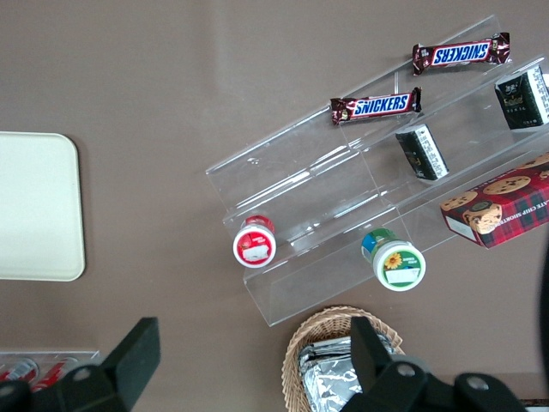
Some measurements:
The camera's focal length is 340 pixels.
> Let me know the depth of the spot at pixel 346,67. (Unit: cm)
55.3
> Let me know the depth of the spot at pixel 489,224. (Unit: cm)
35.7
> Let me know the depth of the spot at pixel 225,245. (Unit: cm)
60.2
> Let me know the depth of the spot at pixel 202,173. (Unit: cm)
57.8
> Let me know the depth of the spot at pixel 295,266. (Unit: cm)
54.2
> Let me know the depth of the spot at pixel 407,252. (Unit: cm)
34.8
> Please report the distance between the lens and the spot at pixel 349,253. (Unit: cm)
50.9
